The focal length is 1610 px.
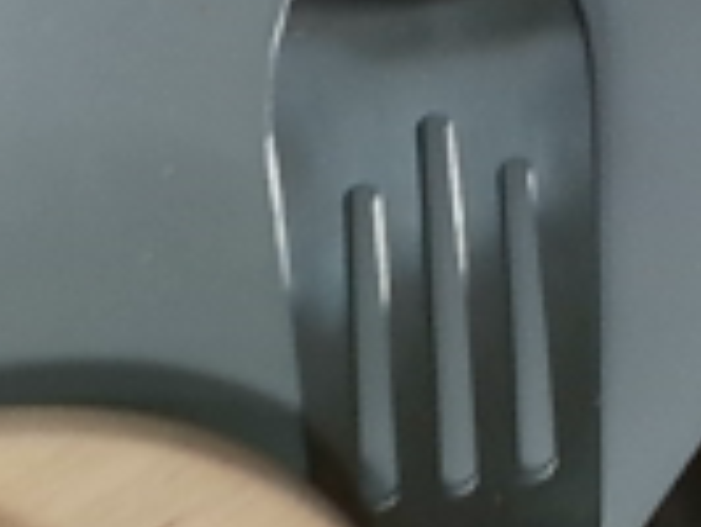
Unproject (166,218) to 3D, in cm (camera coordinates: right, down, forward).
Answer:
(-2.4, -0.6, 21.0)

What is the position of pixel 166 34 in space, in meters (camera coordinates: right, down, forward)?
(-0.023, -0.028, 0.201)

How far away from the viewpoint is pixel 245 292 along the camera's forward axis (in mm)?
215

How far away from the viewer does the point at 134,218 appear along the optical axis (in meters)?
0.209

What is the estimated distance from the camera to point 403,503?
0.229m

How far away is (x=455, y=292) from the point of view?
0.218m

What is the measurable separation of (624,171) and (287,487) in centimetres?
6.2

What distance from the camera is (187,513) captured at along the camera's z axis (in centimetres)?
20.5

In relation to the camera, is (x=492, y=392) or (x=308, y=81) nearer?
(x=308, y=81)

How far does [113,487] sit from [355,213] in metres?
0.047

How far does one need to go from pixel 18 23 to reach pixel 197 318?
0.148 ft

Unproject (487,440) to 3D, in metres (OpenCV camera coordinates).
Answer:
(0.019, 0.025, 0.228)

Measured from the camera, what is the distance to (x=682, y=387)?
0.232 meters

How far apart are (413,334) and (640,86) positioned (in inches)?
1.75

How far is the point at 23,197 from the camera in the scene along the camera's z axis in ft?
0.674

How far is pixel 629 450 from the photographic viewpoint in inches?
9.20

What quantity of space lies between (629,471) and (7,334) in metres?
0.092

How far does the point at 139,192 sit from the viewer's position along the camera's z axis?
20.8cm

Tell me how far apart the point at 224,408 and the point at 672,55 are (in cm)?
7.6
